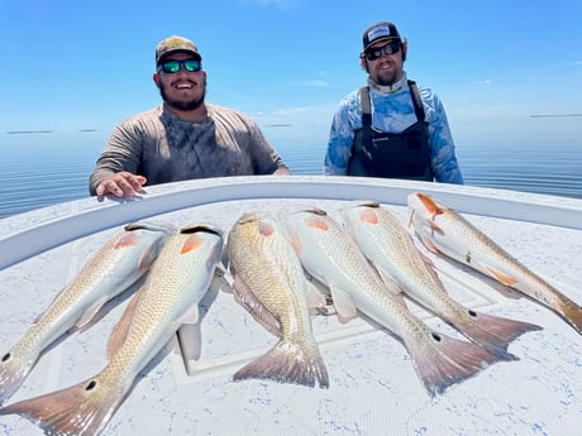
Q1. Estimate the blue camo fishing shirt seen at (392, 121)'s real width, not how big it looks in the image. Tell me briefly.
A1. I'd put it at 1.7 ft.

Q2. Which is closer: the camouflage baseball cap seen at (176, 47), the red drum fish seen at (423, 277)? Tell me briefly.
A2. The red drum fish is nearer.

